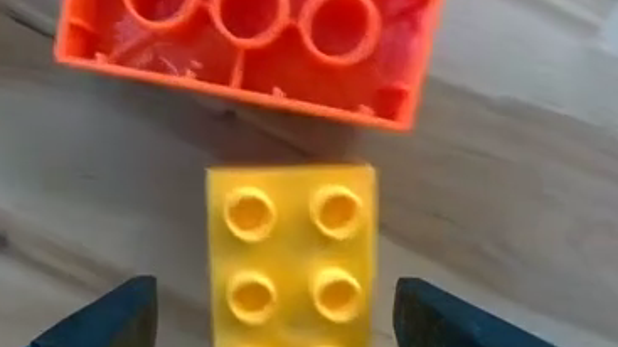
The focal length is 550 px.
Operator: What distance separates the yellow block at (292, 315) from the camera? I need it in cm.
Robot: It's roughly 10.5 cm from the lens.
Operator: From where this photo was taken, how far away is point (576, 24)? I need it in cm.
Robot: I'd say 12.5 cm.
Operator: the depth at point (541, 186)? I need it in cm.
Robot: Depth: 12.9 cm.
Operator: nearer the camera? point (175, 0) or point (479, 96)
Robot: Point (175, 0) is the nearer one.
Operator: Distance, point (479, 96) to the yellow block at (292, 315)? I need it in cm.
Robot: About 6.2 cm apart.
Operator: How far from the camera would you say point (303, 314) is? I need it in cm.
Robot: Depth: 10.5 cm.
